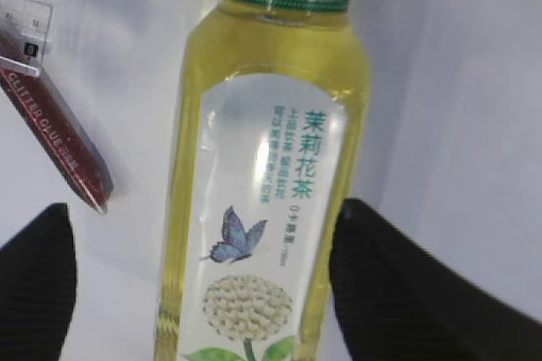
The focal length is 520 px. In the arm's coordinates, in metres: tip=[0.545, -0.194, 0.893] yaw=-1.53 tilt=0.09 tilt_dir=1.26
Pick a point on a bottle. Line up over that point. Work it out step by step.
Bottle: pixel (272, 148)
Where the gripper would land: (209, 142)
Error right in the image ≈ 0.019 m
Error up in the image ≈ 0.000 m
Image right, in the arm's axes = (cos(yaw), sin(yaw)) = (cos(-1.53), sin(-1.53)) = (0.041, -0.999)
Image up, in the arm's axes = (-sin(yaw), cos(yaw)) = (0.999, 0.041)
Move = error right · image right + error up · image up = 0.019 · (0.041, -0.999) + 0.000 · (0.999, 0.041) = (0.001, -0.019) m
Target = tip + move = (0.545, -0.194) + (0.001, -0.019) = (0.546, -0.213) m
Distance to move = √(0.001² + (-0.019)²) = 0.019 m
Lined up already (within 0.02 m)? 0.019 < 0.02, so yes
